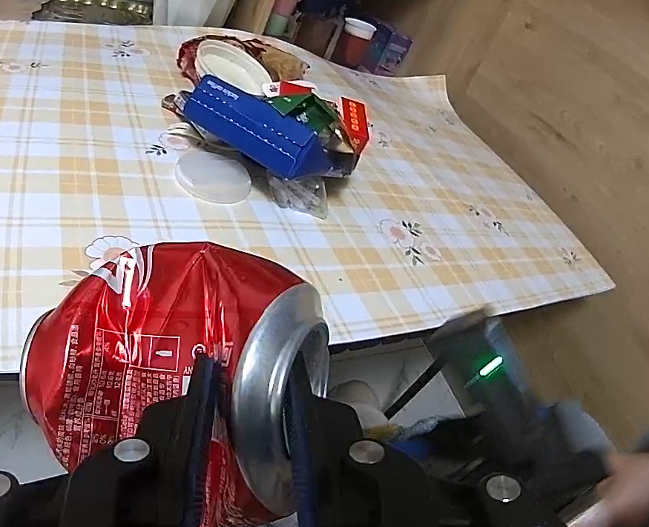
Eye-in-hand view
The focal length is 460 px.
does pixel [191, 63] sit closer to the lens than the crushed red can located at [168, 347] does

no

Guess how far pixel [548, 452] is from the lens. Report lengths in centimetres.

About 18.9 cm from the camera.

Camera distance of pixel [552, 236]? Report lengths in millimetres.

Somewhere near 662 mm.

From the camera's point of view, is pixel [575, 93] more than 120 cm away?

no

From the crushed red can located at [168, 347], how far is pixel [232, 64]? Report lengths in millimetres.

About 418 mm.

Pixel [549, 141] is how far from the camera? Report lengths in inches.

Looks like 32.5 in.

